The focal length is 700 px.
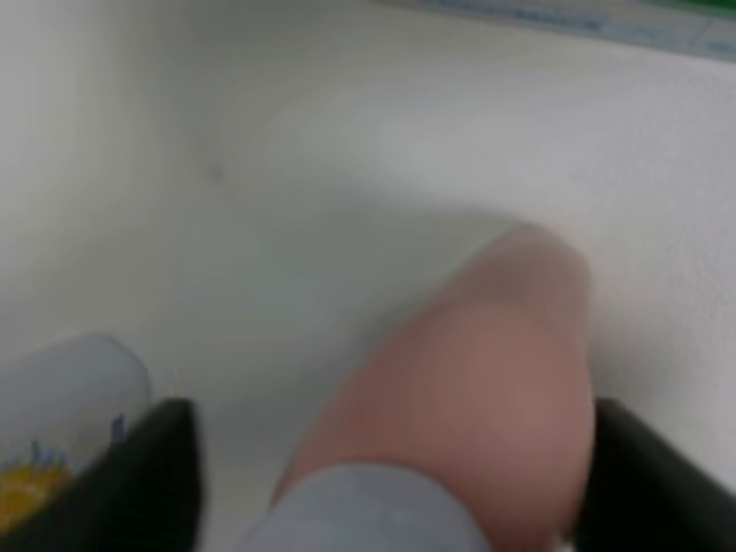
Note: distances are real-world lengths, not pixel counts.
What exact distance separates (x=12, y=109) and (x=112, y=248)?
0.05 meters

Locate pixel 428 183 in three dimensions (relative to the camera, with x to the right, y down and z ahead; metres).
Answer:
(0.013, -0.021, 0.159)

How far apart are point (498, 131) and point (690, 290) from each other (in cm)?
5.2

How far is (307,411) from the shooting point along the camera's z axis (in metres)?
0.18

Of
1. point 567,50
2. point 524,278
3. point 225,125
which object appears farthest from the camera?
point 225,125

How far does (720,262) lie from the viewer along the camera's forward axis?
14.4 centimetres

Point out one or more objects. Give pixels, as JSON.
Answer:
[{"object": "pink bottle", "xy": [460, 392]}]

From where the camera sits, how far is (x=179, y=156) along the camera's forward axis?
17.7 cm

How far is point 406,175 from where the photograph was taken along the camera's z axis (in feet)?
0.53

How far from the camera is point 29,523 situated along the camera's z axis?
8.1cm

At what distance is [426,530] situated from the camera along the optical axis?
6.5 cm

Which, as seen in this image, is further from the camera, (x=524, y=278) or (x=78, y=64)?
(x=78, y=64)

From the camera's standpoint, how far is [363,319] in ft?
0.56

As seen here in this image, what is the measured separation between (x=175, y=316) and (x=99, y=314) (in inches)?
0.92

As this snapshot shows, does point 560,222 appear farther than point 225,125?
No

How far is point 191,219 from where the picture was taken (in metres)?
0.18

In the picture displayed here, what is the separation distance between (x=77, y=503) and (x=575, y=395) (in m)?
0.06

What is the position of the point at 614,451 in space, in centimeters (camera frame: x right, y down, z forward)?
(3.5, 2.5, 10.2)
